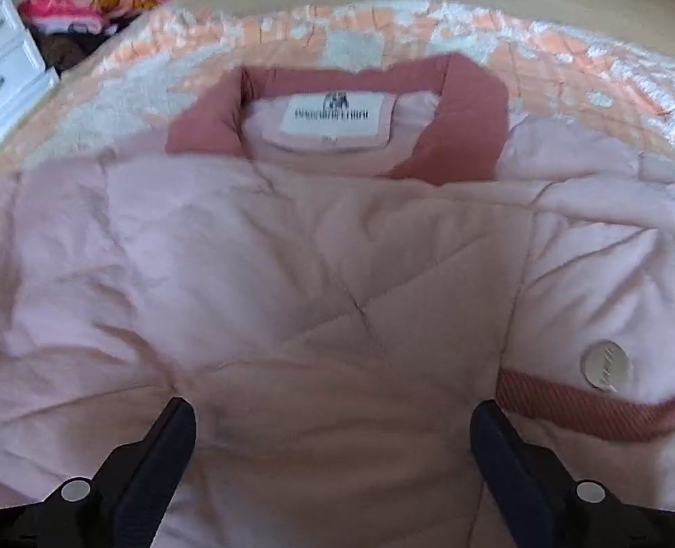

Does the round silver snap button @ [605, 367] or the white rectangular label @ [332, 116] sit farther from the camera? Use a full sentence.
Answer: Comparing how far the round silver snap button @ [605, 367] and the white rectangular label @ [332, 116] are from the camera, the farther is the white rectangular label.
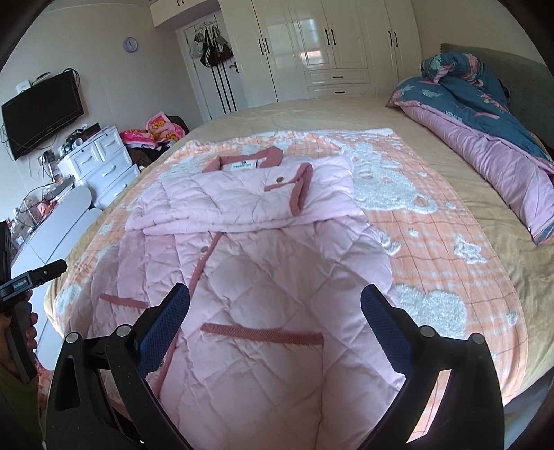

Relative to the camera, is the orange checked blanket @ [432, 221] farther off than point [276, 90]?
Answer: No
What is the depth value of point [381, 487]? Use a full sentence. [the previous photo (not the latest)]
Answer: The distance from the camera to point [381, 487] is 9.5 centimeters.
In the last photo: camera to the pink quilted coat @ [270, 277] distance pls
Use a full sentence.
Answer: The range from the camera to the pink quilted coat @ [270, 277] is 27.2 centimeters.
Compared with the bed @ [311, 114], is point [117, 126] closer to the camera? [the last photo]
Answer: No
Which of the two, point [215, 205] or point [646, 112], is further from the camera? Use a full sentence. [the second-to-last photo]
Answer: Of the two, point [215, 205] and point [646, 112], the farther is point [646, 112].
